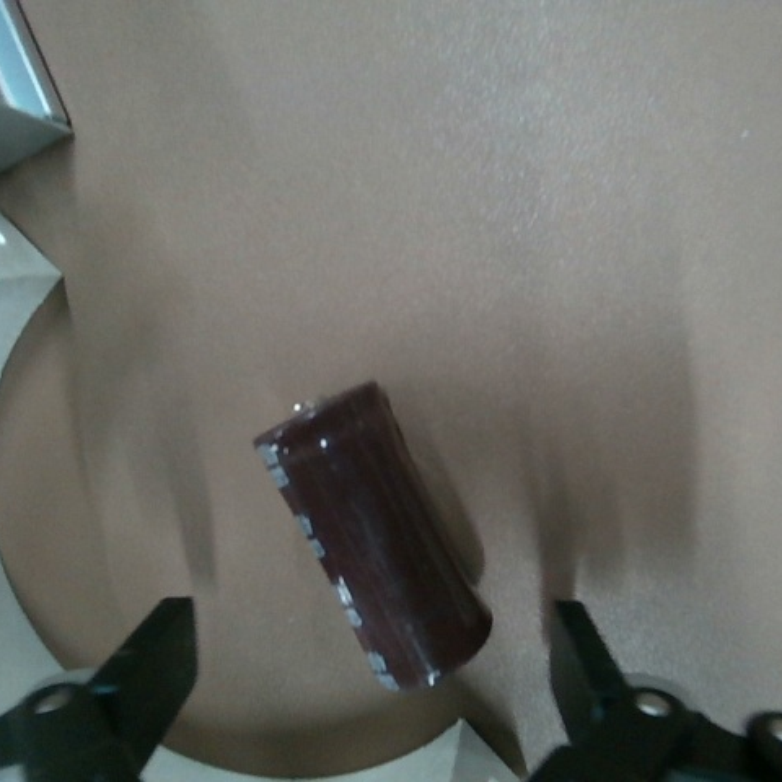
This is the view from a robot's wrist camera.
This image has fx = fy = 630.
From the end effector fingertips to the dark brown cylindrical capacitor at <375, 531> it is 4.9 centimeters.
